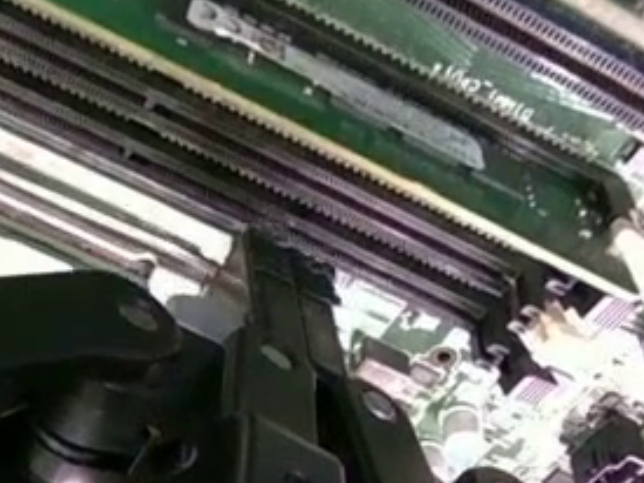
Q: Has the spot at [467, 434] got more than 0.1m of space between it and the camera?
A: yes
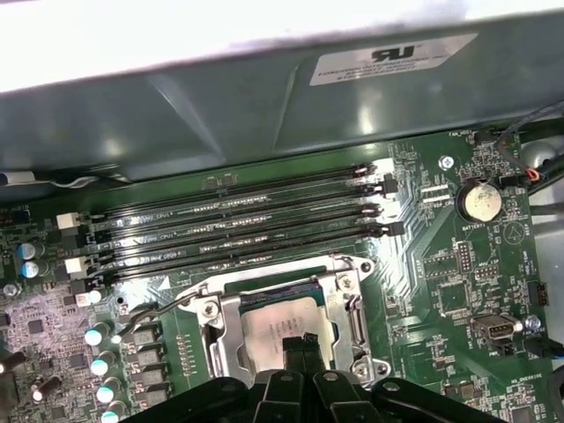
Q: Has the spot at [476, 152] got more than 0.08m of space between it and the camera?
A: yes
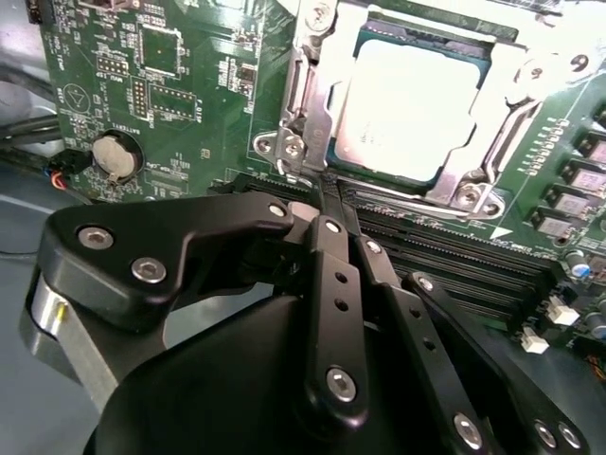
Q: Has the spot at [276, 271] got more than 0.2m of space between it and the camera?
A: no
